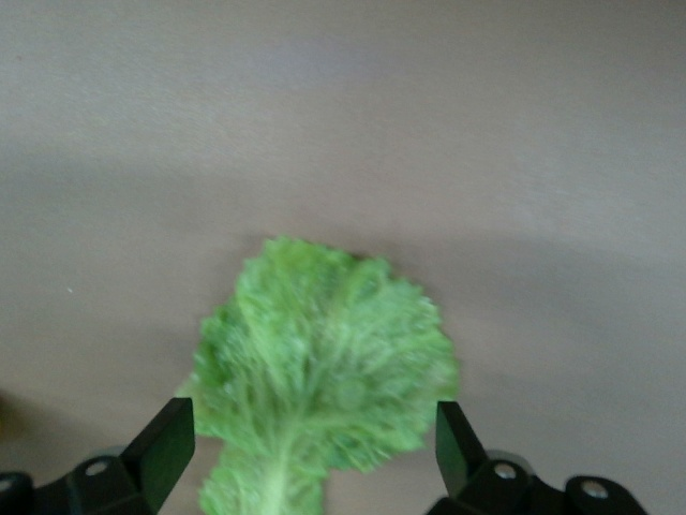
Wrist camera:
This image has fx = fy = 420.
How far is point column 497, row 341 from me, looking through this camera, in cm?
Looking through the camera, point column 497, row 341 is about 19.7 cm away.
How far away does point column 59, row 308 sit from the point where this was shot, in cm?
From the viewpoint of this photo, point column 59, row 308 is 19.3 cm away.
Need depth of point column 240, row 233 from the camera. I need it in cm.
Point column 240, row 233 has a depth from the camera of 18.8 cm.
